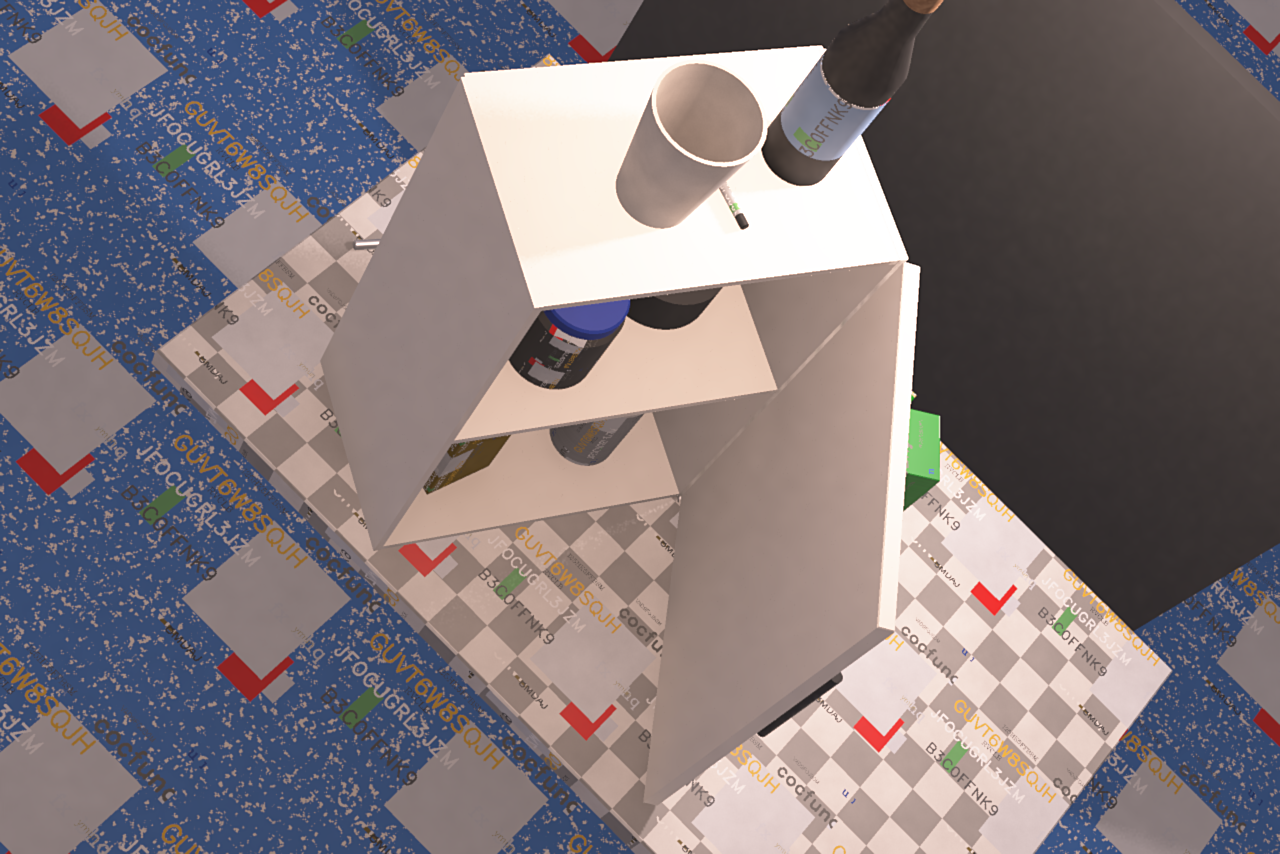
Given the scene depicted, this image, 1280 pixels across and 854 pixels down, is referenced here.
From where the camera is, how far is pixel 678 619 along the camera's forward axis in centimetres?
196.7

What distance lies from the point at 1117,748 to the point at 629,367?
1632 mm

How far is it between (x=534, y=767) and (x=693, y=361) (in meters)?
1.14

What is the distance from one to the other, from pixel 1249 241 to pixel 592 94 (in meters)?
0.80

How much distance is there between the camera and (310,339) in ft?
6.56

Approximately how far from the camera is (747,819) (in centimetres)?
195.2

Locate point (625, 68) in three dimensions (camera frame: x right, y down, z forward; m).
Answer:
(-0.011, -0.279, 1.639)

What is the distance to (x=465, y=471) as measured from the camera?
196.8 cm

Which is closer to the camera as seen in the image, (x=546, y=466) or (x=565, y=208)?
(x=565, y=208)

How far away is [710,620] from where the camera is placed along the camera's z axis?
187.6 cm

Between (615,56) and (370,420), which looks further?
(615,56)

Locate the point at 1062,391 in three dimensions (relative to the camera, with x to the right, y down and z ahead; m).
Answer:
(0.480, -0.040, 2.395)

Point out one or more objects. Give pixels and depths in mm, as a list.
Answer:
- cup (701, 127): 1572 mm

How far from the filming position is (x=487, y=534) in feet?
6.50

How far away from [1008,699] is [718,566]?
0.39m

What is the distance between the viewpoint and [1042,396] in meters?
2.42

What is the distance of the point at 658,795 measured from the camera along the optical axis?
6.227 ft

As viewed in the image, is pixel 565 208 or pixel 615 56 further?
pixel 615 56
